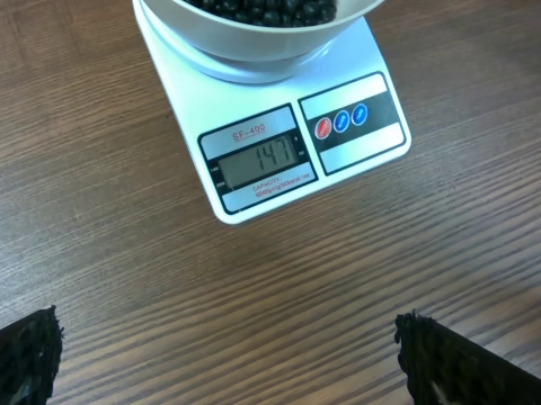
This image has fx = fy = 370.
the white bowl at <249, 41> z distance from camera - 17.1cm.
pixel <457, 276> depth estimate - 28.4cm.
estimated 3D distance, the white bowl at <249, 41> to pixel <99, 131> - 12.8cm.
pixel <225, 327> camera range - 24.2cm.
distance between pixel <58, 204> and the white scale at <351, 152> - 19.9cm.
